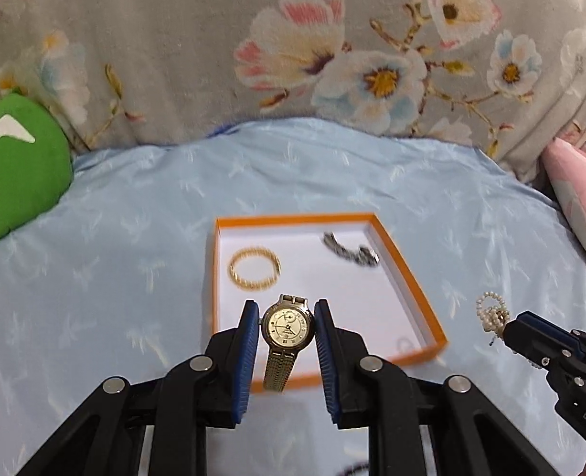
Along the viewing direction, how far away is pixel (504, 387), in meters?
0.217 meters

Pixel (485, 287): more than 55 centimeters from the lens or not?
no

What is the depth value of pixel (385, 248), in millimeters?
351 millimeters

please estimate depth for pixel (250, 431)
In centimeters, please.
19.1 centimeters

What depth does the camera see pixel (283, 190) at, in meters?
0.441 meters

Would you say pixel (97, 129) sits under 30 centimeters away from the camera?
no

